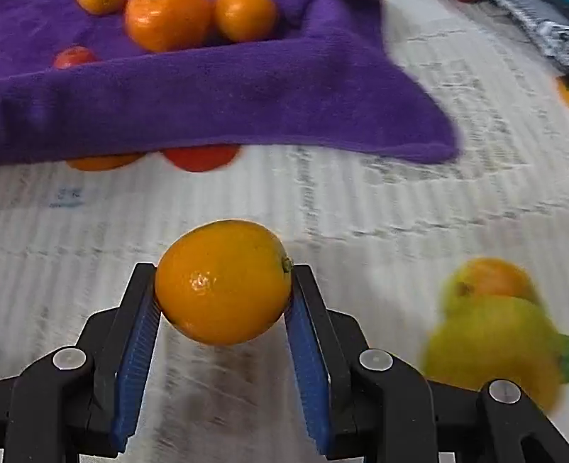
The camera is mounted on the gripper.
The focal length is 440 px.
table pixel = [463, 180]
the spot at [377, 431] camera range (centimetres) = 7.0
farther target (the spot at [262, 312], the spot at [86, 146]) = spot at [86, 146]
